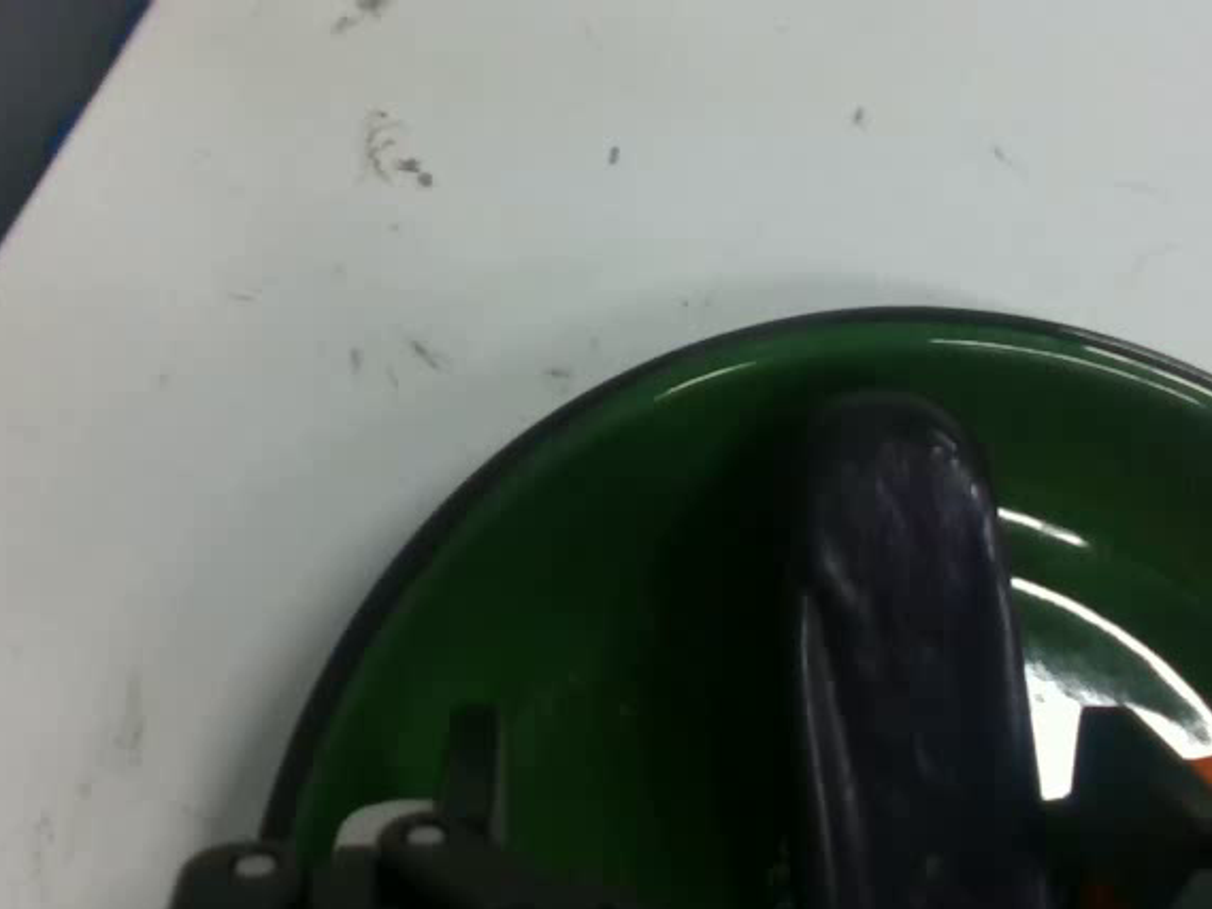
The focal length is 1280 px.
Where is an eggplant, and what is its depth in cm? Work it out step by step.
Position in the image: (910, 682)
Edges: (794, 668), (1022, 671)
Size in pixels = √((1022 - 794)² + (671 - 668)²) = 228 px
True size ≈ 3.4 cm
Depth = focal length × true size / size in pixels = 1280 × 3.4 / 228 = 19.1 cm
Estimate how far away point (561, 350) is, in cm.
25.5
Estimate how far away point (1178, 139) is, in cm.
28.1
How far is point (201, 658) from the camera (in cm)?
23.2
